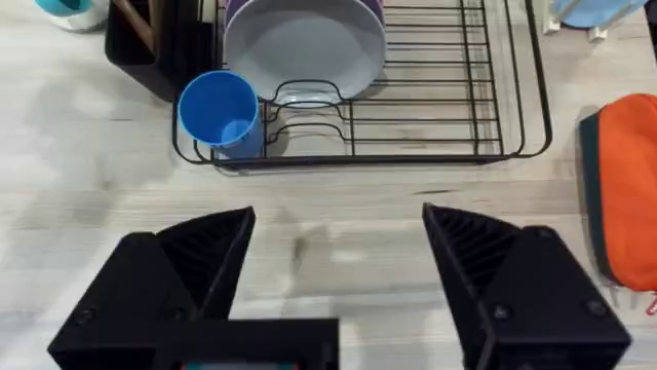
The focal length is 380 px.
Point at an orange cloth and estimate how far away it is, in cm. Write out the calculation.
Position in the image: (628, 117)
Opposite edges: (627, 97), (627, 286)
Apparent span = 286 − 97 = 189 px
Real span ≈ 22.1 cm
Depth = focal length × real span ÷ apparent span = 380 × 22.1 ÷ 189 = 44.4 cm
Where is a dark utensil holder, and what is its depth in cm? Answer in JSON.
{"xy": [160, 71], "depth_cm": 37.1}
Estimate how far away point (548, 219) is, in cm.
47.5
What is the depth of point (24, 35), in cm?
49.4
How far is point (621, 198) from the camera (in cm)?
42.7
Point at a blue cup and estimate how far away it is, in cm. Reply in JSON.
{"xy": [218, 103], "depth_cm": 41.2}
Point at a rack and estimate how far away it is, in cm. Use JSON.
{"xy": [438, 112], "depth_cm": 49.6}
